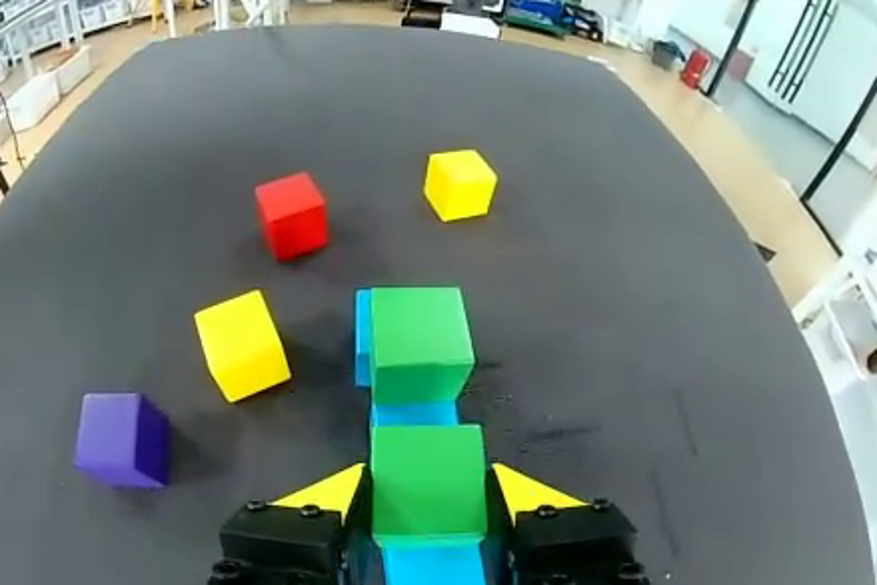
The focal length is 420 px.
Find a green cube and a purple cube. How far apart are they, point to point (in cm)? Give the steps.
Green cube: at (420, 360), depth ≈ 12.5 cm
Purple cube: at (122, 436), depth ≈ 11.6 cm
Difference across the image ≈ 11.3 cm
Depth difference = 12.5 - 11.6 = 0.9 cm
Total distance = √(difference across the image² + depth difference²) = √(11.3² + 0.9²) = 11.3 cm
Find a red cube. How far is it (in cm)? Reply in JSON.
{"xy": [292, 202], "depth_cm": 19.6}
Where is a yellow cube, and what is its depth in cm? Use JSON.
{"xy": [242, 346], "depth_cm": 14.8}
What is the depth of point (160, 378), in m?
0.161
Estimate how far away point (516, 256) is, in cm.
24.1
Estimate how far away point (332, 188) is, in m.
0.250
